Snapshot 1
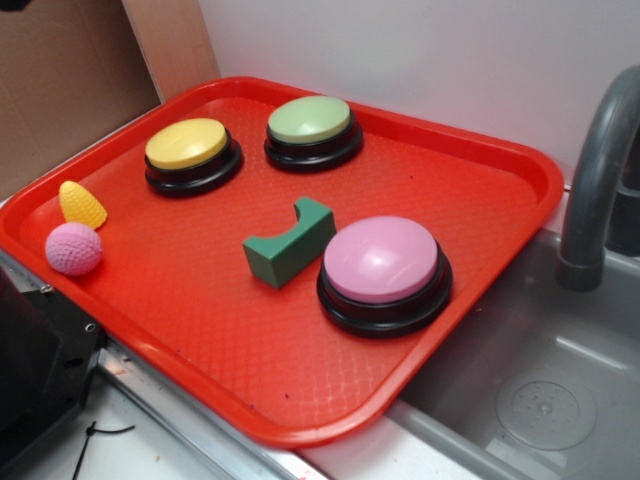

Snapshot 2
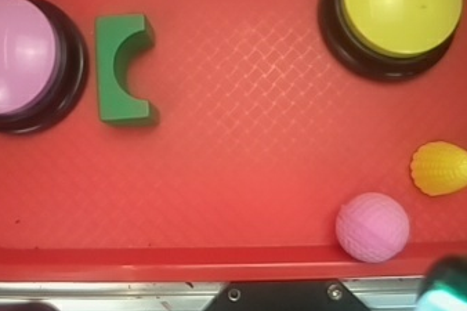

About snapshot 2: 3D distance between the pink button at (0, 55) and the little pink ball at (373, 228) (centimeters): 22.9
